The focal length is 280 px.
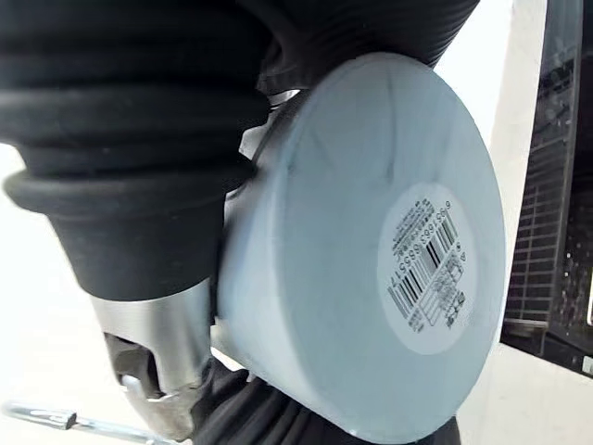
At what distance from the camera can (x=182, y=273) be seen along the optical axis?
62mm

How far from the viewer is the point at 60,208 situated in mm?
51

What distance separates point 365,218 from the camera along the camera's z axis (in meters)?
0.07

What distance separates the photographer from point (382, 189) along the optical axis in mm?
72

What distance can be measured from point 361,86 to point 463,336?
7.7cm

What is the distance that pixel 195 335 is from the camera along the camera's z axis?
0.227ft

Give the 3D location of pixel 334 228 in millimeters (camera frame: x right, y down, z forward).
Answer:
(11, -1, 66)

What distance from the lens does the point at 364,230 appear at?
70mm

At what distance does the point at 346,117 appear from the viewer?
66 mm

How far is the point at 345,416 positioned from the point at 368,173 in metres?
0.06

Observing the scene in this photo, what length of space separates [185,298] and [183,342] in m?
0.01

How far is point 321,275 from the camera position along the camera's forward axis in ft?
0.21

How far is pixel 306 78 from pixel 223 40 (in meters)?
0.03

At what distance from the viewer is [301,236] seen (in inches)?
2.41

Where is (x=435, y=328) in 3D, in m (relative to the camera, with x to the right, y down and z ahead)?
(0.041, 0.027, 0.078)

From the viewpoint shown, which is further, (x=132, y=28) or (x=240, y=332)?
(x=240, y=332)

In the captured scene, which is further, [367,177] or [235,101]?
[367,177]

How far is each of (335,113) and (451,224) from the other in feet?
0.16

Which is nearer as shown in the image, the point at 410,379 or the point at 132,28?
the point at 132,28

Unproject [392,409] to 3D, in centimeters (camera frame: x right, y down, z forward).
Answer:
(2.7, 4.6, 7.3)

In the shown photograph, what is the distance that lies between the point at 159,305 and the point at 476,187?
100 mm
